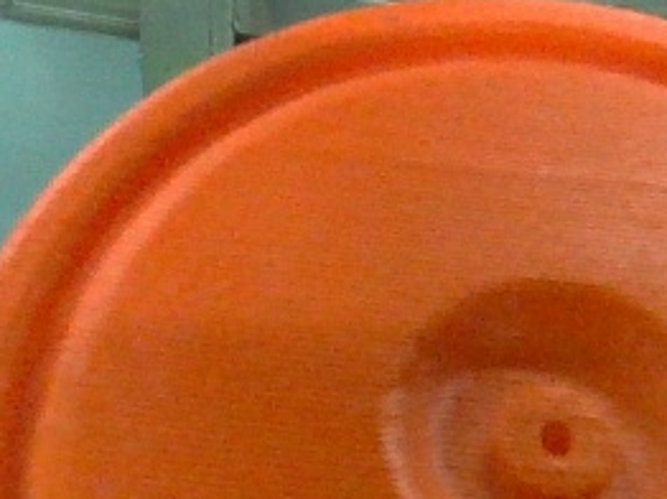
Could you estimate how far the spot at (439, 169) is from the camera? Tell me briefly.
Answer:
Depth: 3.3 inches.
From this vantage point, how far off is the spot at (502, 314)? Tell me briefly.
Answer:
The depth is 3.1 inches.
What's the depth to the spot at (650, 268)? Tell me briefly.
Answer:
Estimated at 3.1 inches.
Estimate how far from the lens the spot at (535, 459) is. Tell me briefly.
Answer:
Depth: 2.9 inches.
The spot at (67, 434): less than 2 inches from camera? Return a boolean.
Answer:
false
